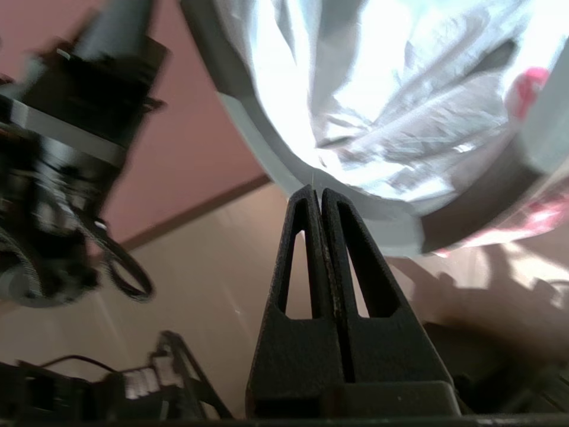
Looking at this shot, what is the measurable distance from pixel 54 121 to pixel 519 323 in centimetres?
55.6

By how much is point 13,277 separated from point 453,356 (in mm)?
565

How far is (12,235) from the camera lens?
11.66 inches

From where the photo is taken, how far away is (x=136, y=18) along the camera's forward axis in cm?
22.4

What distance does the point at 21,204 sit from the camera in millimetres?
293

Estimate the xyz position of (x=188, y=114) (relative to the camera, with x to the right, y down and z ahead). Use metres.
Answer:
(-0.142, -0.145, 0.558)

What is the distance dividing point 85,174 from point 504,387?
0.568 metres

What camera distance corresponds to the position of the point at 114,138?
0.238 metres

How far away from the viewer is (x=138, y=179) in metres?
0.563

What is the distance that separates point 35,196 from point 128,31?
0.151 metres

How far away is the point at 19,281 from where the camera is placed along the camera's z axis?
0.313 meters

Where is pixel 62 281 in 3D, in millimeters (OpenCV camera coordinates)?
(-191, 58, 325)

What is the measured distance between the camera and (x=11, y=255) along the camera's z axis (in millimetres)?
310

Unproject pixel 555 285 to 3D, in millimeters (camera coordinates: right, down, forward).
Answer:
(292, 78, 399)

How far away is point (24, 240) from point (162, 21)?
34.7 cm

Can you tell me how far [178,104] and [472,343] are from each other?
0.578 meters

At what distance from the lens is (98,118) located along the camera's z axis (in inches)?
9.24

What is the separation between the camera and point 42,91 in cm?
21.9
